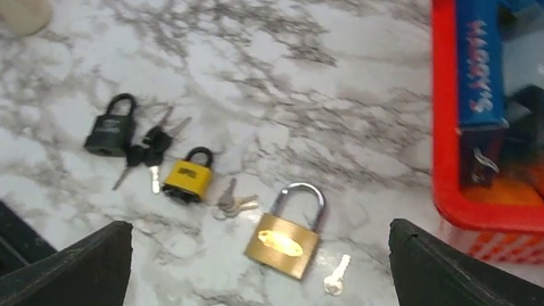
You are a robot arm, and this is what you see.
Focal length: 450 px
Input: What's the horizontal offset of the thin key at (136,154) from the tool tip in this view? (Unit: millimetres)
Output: left by 167
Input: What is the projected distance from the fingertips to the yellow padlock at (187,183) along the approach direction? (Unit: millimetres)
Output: 228
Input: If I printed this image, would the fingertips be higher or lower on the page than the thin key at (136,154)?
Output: lower
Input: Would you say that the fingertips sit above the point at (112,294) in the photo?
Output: yes
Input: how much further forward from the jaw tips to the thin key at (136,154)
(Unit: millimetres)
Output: 290
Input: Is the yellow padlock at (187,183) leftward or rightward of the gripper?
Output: left
